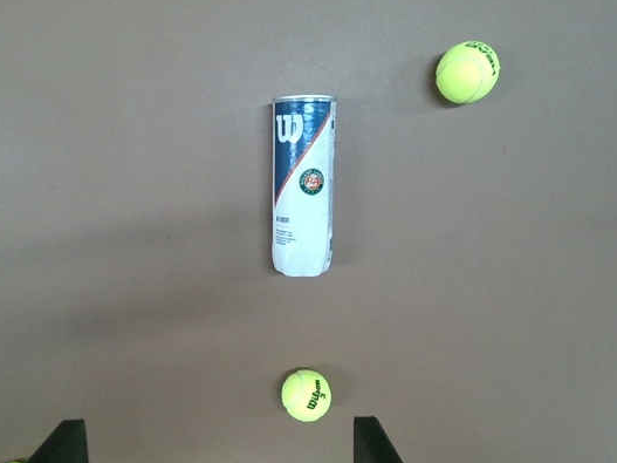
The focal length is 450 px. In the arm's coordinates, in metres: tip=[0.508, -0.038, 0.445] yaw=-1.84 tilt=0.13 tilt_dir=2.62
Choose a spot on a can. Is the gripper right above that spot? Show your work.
Can: pixel (303, 128)
Going straight down, the gripper lands at: (250, 224)
Gap right in the image ~ 0.063 m
Gap up in the image ~ 0.118 m
Image right, in the arm's axes = (cos(yaw), sin(yaw)) = (cos(-1.84), sin(-1.84)) = (-0.266, -0.964)
Image up, in the arm's axes = (-sin(yaw), cos(yaw)) = (0.964, -0.266)
Move = gap right * image right + gap up * image up = 0.063 * (-0.266, -0.964) + 0.118 * (0.964, -0.266) = (0.097, -0.092) m
Target = tip + move = (0.508, -0.038) + (0.097, -0.092) = (0.605, -0.130) m
Length of the move = sqrt(0.097**2 + (-0.092)**2) = 0.134 m
Lined up (within 0.02 m)? 0.134 >= 0.02, so no
